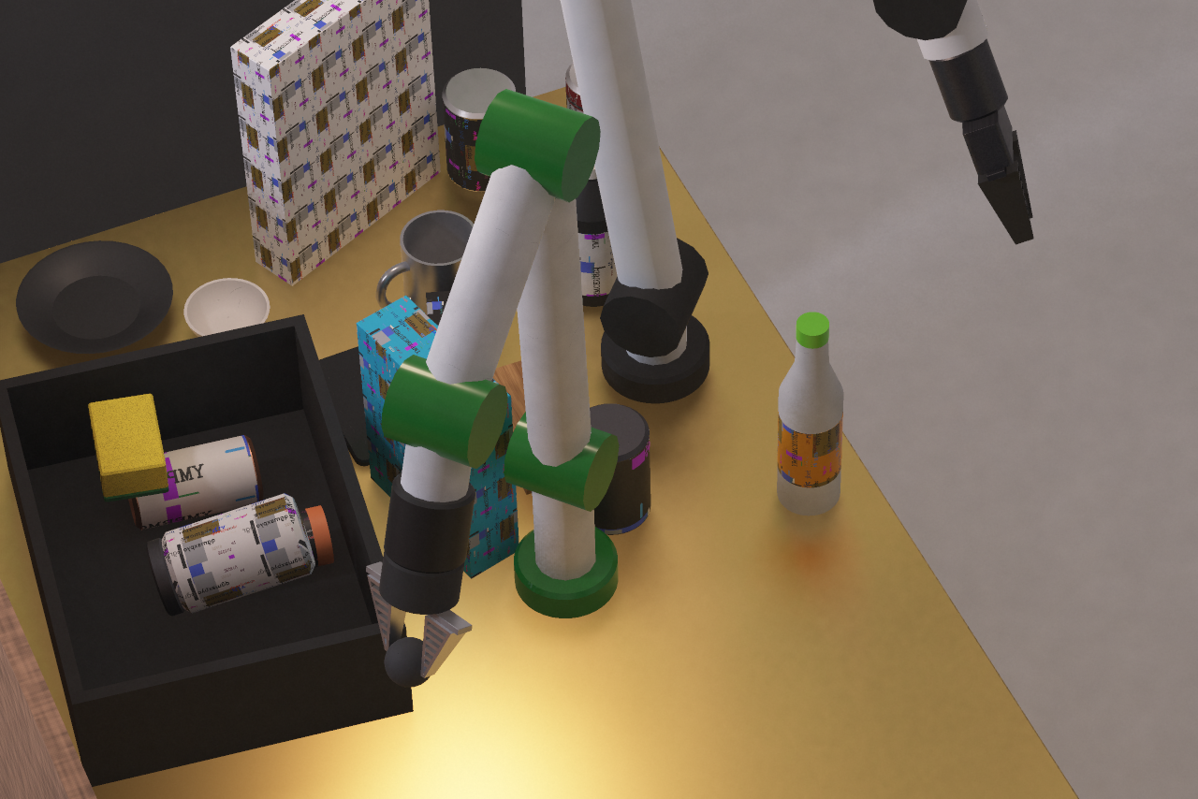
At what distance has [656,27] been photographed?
555.0 cm

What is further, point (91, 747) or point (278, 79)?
point (278, 79)

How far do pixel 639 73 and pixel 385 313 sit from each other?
1.052 ft

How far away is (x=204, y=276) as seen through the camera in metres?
4.096

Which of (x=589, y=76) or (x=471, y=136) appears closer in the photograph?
(x=589, y=76)

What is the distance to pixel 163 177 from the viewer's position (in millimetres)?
4522

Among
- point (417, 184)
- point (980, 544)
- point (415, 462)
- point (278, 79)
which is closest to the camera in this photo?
point (415, 462)

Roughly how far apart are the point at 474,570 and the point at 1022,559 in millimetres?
1253

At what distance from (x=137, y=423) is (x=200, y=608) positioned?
0.218 meters

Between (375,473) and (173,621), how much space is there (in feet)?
0.812

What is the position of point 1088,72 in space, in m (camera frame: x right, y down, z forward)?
(0.653, -0.436, 5.472)

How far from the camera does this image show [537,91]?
17.946 ft

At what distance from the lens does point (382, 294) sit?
3.999 metres

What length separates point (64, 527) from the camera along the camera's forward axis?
3.872 meters

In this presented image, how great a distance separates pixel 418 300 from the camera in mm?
4024

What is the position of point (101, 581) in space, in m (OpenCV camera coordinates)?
(-0.463, 0.170, 3.826)

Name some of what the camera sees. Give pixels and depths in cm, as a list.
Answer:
- sponge (128, 447): 379.6 cm
- bowl (226, 306): 405.8 cm

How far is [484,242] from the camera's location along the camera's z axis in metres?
3.356
